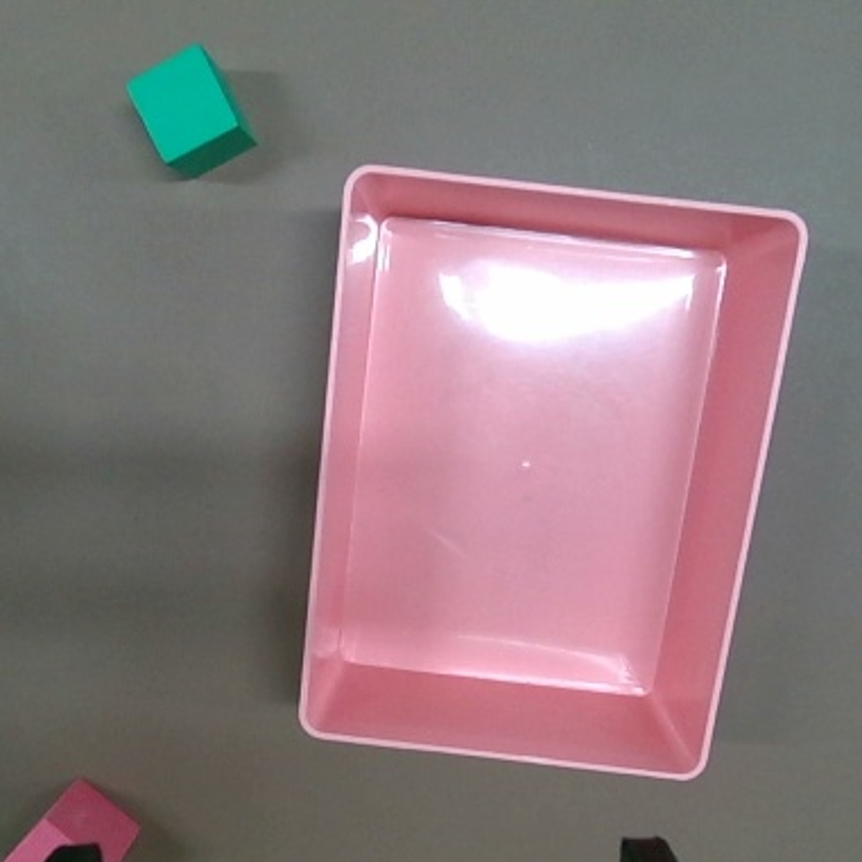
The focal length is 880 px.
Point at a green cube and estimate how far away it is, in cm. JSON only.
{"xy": [182, 98], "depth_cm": 49.2}
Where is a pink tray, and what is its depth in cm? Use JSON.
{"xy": [559, 358], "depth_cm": 56.2}
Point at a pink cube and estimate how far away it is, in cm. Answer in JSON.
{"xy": [82, 817], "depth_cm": 61.8}
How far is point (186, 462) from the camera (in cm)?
58.9
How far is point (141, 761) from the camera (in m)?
0.639
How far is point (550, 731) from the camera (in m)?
0.550
